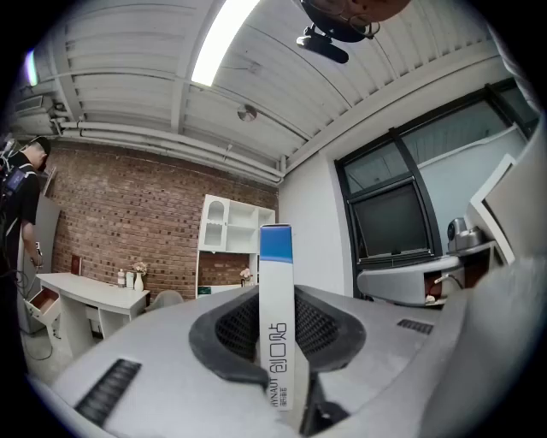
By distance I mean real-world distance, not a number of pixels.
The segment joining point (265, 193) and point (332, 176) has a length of 1.24 m.
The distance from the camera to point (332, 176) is 1.64 m.
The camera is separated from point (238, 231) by 1.84 m.
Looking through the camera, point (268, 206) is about 2.39 m away.
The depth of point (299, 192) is 2.09 m.
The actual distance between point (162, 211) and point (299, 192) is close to 2.03 m.
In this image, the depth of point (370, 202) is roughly 1.48 m.
